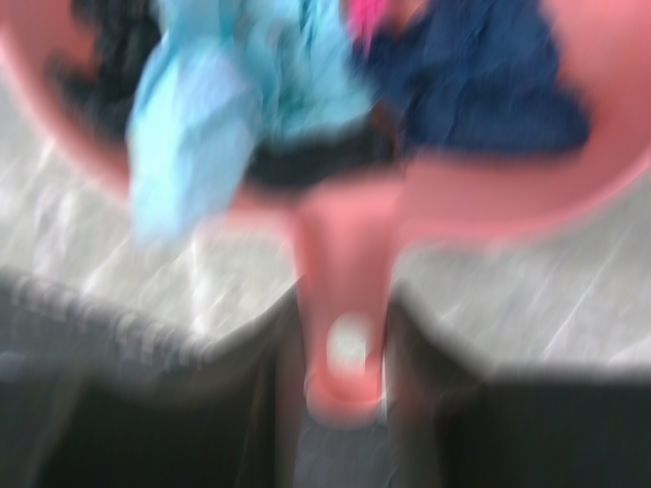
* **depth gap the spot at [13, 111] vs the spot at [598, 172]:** 5.1 inches
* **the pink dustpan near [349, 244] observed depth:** 4.7 inches
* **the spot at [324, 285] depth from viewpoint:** 4.9 inches
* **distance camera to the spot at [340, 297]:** 5.0 inches
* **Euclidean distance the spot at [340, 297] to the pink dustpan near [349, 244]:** 0.7 inches
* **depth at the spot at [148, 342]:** 11.0 inches
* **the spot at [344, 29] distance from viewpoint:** 3.7 inches
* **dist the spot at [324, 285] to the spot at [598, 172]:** 2.9 inches
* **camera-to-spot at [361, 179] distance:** 4.6 inches
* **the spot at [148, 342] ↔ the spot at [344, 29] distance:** 9.4 inches
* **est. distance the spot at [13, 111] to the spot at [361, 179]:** 7.7 inches
